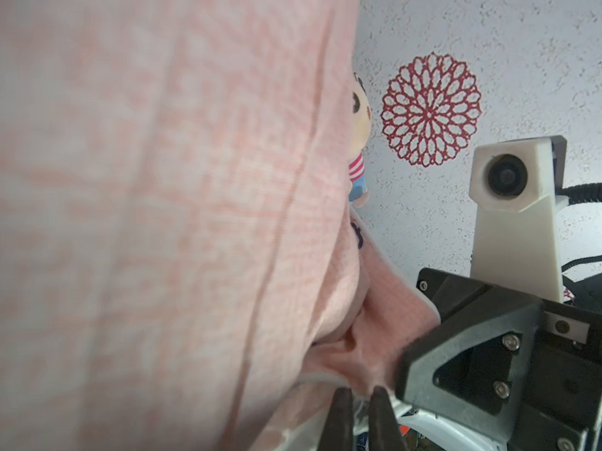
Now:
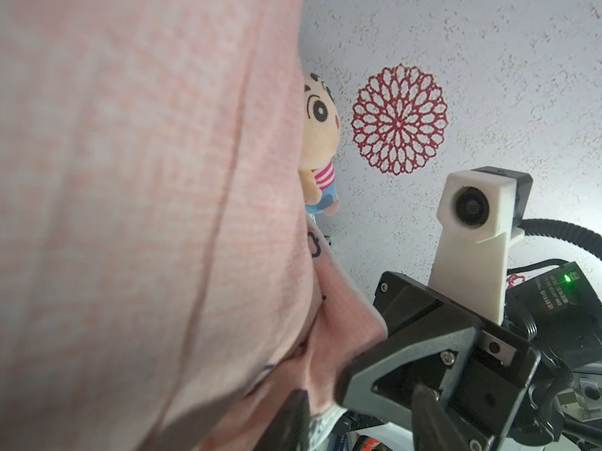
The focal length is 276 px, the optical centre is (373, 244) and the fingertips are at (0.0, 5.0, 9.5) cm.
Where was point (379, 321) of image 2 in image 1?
[430, 306]
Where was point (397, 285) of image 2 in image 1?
[437, 278]
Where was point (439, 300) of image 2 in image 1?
[488, 285]
